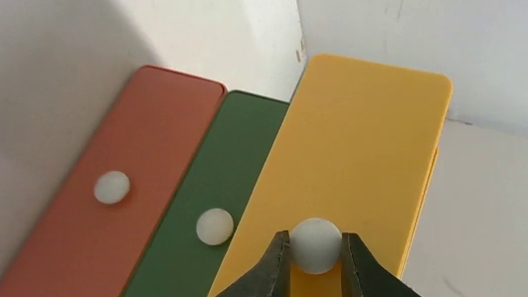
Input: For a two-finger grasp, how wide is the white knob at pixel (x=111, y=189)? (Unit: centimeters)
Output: about 2.2 centimeters
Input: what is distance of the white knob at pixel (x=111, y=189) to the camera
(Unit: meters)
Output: about 0.237 meters
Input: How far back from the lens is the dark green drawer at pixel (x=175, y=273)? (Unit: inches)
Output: about 8.7 inches
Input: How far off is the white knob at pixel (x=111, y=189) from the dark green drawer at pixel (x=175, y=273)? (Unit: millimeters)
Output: about 67 millimeters
